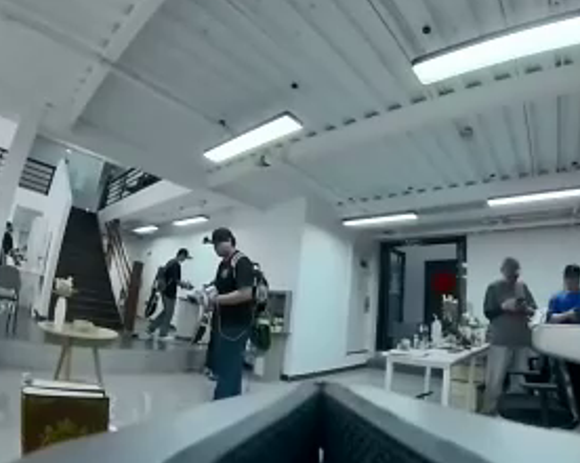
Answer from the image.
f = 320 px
Compute the depth of the surface at (228,148) in camera coordinates.
[a] 2.84 m [b] 1.48 m

a

Compute the depth of the surface at (211,173) in camera coordinates.
[a] 1.21 m [b] 8.50 m [c] 2.31 m [d] 4.43 m

d

Compute the depth of the surface at (167,150) in camera coordinates.
[a] 1.80 m [b] 1.22 m [c] 2.67 m [d] 3.96 m

d

Compute the depth of the surface at (318,160) in camera coordinates.
[a] 8.04 m [b] 3.84 m

b

Compute the depth of the surface at (38,346) in camera coordinates.
[a] 2.88 m [b] 1.36 m [c] 1.98 m

a

Compute the depth of the surface at (534,270) in camera coordinates.
[a] 4.30 m [b] 6.80 m [c] 1.72 m [d] 2.72 m

a

I want to know how far the surface at (534,270) is from the surface at (318,160).
[a] 3.96 m [b] 2.57 m

a

